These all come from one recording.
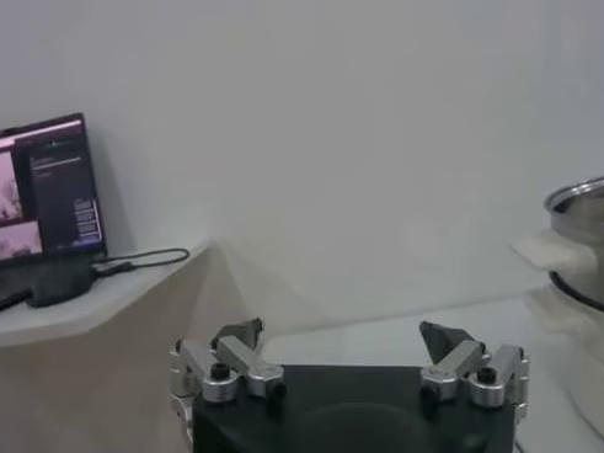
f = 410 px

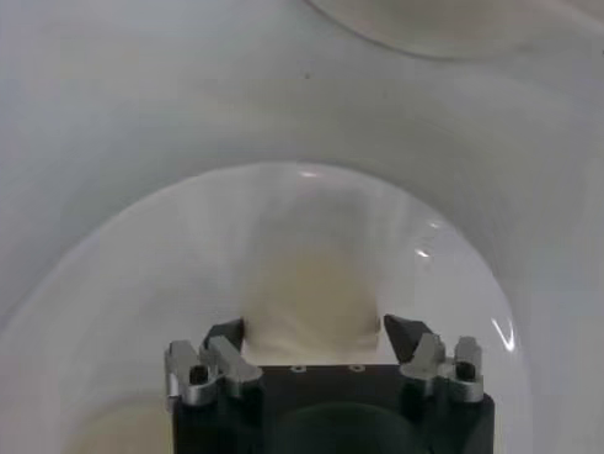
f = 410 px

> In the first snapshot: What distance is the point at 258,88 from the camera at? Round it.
67 cm
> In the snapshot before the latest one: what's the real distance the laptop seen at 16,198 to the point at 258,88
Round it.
47 cm
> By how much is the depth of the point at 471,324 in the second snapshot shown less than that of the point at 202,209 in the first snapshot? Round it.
46 cm
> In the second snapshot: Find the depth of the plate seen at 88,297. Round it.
20 cm
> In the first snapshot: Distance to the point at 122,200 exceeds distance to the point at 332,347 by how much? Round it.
11 cm
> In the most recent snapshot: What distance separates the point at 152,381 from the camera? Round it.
22 cm
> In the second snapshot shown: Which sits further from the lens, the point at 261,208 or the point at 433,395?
the point at 261,208
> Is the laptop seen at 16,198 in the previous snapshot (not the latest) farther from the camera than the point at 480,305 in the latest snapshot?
yes
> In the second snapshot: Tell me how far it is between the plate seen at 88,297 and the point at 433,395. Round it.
17 cm
